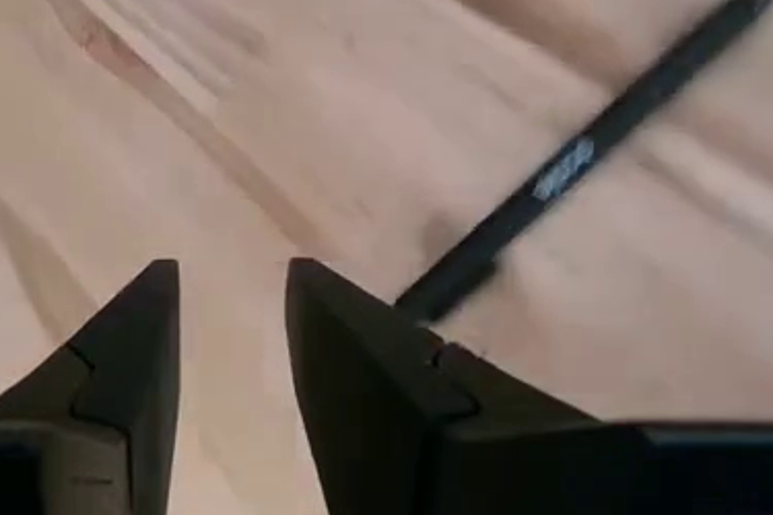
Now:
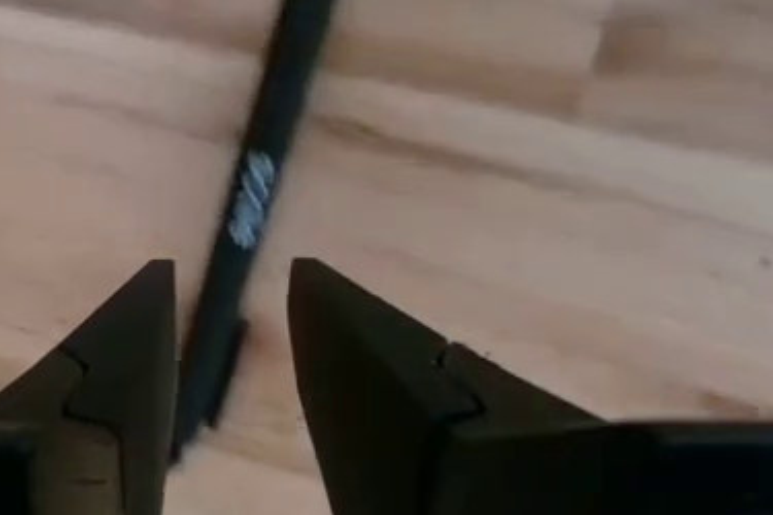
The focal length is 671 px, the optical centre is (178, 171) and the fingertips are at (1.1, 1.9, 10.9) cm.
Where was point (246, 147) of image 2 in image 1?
[580, 136]
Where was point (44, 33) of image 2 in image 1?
[475, 27]
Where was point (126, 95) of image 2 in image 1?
[508, 84]
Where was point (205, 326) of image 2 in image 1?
[457, 255]
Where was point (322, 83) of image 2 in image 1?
[651, 126]
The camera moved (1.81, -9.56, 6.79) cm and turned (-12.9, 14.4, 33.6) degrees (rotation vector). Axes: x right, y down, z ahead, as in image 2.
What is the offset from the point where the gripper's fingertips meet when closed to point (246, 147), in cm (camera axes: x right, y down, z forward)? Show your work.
Match in image 1: (580, 136)
Lens distortion: small
With the camera's turn undone = (580, 136) rotated by (12.9, -14.4, -33.6) degrees = (281, -168)
Parallax in y = -168 - 147 = -315 px
Pixels from centre = -168 - 171 = -339 px
Depth = (focal length · move down - pixels from centre · move ahead) / parallax = (671 · (-9.56) - (-339) · 6.79) / (-315) = (-6414.76 - (-2301.81)) / (-315) = -4112.95 / (-315) = 13.1 cm
Right of the camera = (x - centre x) · depth / focal length = (246 - 178) · 13.1 / 671 = 1.3 cm
Down from the camera = (y - centre y) · depth / focal length = (147 - 171) · 13.1 / 671 = -0.5 cm
From the fingertips = (right, down, depth) - fingertips = (1.3, -0.5, 13.1) - (1.1, 1.9, 10.9) = (0.2, -2.4, 2.2) cm
If I closed now, would that point be between the fingertips? no
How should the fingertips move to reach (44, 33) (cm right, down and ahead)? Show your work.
Match in image 1: (475, 27)
Lens distortion: small
With the camera's turn undone = (475, 27) rotated by (12.9, -14.4, -33.6) degrees = (142, -223)
Parallax in y = -223 - 33 = -256 px
Pixels from centre = -223 - 171 = -394 px
Depth = (focal length · move down - pixels from centre · move ahead) / parallax = (671 · (-9.56) - (-394) · 6.79) / (-256) = (-6414.76 - (-2675.26)) / (-256) = -3739.5 / (-256) = 14.6 cm
Right of the camera = (x - centre x) · depth / focal length = (44 - 178) · 14.6 / 671 = -2.9 cm
Down from the camera = (y - centre y) · depth / focal length = (33 - 171) · 14.6 / 671 = -3.0 cm
From the fingertips = (right, down, depth) - fingertips = (-2.9, -3.0, 14.6) - (1.1, 1.9, 10.9) = (-4.0, -4.9, 3.7) cm
If I closed now, would that point be between the fingertips? no
